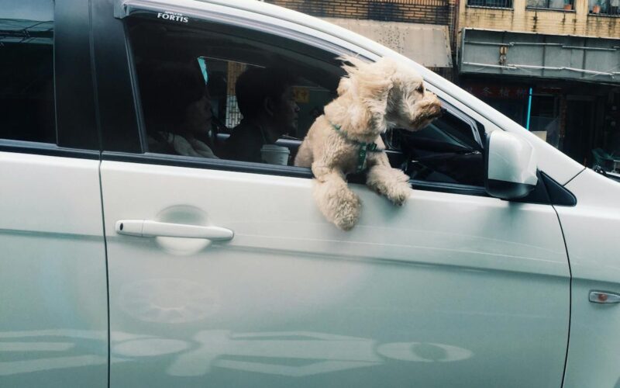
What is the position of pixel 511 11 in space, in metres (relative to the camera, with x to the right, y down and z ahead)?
(5.53, -5.02, 15.48)

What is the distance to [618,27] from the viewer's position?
624 inches

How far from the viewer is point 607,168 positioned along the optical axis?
493 inches

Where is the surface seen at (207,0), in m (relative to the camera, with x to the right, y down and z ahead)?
(-0.35, -0.66, 1.93)

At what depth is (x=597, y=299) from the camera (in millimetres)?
1830

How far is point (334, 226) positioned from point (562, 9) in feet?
54.3

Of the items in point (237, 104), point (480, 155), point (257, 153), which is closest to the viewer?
point (480, 155)

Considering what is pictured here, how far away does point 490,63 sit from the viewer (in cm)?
1488

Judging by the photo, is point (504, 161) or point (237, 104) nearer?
point (504, 161)

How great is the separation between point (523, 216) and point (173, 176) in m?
1.13

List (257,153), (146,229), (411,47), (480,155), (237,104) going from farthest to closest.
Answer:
(411,47), (237,104), (257,153), (480,155), (146,229)

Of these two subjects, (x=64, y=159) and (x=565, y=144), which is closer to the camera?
(x=64, y=159)

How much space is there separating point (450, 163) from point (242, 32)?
91cm

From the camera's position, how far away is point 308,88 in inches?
105

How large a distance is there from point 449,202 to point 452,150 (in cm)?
49

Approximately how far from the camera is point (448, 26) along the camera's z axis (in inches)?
606

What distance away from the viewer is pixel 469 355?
5.98 feet

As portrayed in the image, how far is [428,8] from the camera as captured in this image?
15352 mm

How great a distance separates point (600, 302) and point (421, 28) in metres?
14.3

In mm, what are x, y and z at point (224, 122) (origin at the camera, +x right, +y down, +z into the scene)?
(-472, -395, 3102)

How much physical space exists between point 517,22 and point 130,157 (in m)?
15.8

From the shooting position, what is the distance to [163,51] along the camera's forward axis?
7.19 ft

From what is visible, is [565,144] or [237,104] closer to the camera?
[237,104]
